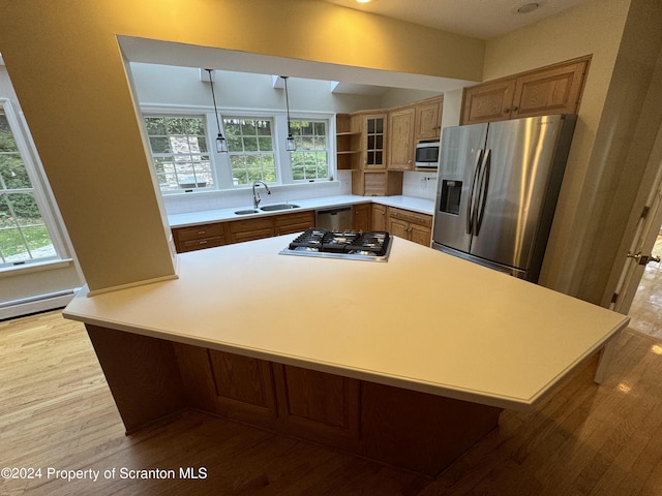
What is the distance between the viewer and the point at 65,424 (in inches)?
67.1

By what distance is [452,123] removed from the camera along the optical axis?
2.69 m

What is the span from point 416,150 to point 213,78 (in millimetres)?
2621

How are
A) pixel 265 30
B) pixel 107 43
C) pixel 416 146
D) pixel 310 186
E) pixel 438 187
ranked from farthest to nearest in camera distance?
pixel 310 186
pixel 416 146
pixel 438 187
pixel 265 30
pixel 107 43

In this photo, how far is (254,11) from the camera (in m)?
1.44

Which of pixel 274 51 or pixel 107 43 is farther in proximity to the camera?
pixel 274 51

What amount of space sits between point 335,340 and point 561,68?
95.0 inches

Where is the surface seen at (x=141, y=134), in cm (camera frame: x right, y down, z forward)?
(-92, -55, 132)

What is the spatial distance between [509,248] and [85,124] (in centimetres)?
272

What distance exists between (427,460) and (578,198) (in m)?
1.94

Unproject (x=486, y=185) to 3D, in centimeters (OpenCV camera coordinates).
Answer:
(125, -50, 220)

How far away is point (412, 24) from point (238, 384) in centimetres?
260

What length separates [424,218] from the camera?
3256 millimetres

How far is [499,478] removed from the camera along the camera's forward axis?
1335mm

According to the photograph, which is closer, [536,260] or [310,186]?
[536,260]

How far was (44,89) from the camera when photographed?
3.67 feet

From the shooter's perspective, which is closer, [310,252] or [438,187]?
[310,252]

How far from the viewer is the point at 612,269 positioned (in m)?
2.27

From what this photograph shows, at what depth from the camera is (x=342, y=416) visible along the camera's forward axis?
53.8 inches

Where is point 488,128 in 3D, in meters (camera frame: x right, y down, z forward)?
(1.22, -0.93, 2.12)

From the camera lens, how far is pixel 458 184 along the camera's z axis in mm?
2459

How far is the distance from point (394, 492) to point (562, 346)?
40.5 inches

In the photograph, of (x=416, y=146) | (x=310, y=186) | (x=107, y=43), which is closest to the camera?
(x=107, y=43)
